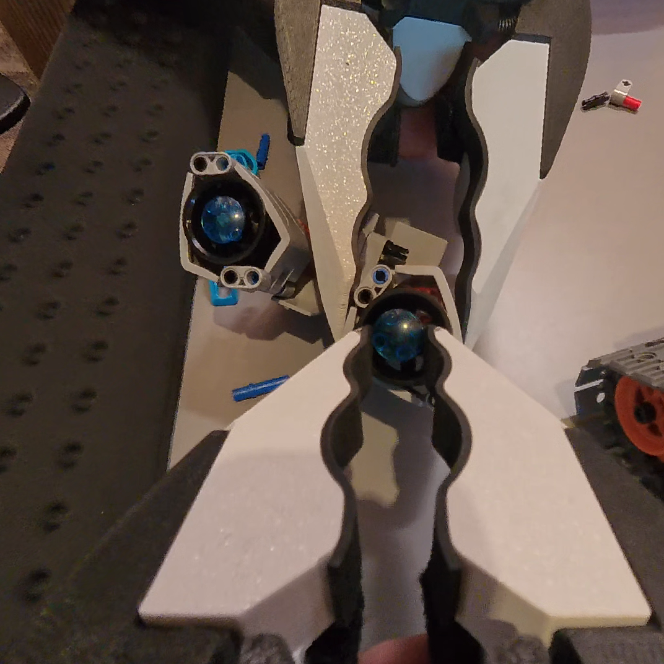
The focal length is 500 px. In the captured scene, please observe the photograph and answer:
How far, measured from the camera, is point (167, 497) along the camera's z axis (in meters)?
0.082

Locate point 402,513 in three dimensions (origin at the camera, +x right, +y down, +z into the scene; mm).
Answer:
(28, 69, 179)

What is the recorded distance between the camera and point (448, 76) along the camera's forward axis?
0.186 meters

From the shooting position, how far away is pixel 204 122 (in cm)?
30.1

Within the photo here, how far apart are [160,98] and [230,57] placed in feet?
0.245

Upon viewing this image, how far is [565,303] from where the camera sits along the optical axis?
22.1 cm

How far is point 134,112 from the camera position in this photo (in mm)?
296

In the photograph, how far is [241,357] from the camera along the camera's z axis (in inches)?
8.91

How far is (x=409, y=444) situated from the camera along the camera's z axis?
19.4 centimetres

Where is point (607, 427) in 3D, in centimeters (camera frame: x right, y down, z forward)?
(11.1, 3.8, 18.2)

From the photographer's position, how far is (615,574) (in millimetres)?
61

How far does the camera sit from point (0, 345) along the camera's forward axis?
0.720 ft

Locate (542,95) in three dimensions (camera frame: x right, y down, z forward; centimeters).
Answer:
(6.9, -7.5, 16.1)
